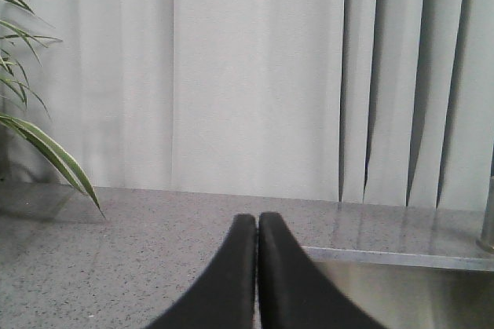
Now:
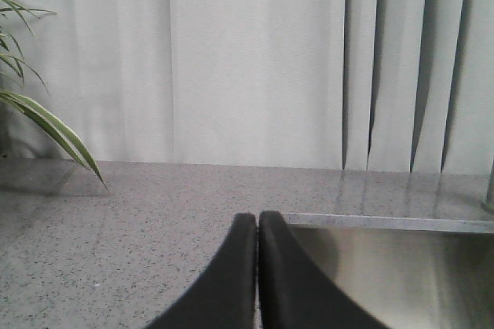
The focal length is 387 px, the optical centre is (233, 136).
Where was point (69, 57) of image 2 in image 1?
[72, 84]
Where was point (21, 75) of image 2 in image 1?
[24, 100]
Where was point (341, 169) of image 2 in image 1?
[337, 201]
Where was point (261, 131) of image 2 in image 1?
[258, 161]
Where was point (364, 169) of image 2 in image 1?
[360, 202]
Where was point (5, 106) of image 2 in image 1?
[6, 130]
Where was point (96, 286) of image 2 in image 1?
[90, 318]
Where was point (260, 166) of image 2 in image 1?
[257, 196]
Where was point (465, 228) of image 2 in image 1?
[460, 266]
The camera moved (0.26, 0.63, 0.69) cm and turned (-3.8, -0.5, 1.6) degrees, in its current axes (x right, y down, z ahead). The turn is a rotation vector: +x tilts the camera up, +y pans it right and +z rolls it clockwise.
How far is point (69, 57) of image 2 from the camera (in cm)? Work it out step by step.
In image 1: (72, 84)
Lens distortion: small
With the camera's turn undone = (72, 84) rotated by (3.8, 0.5, -1.6) degrees = (72, 62)
Parallax in y = 62 − 57 = 5 px, too small to triangulate
Depth ≈ 60.0 cm
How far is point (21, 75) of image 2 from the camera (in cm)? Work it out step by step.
In image 1: (24, 100)
Lens distortion: small
With the camera's turn undone = (24, 100) rotated by (3.8, 0.5, -1.6) degrees = (25, 80)
Parallax in y = 80 − 75 = 5 px, too small to triangulate
Depth ≈ 60.4 cm
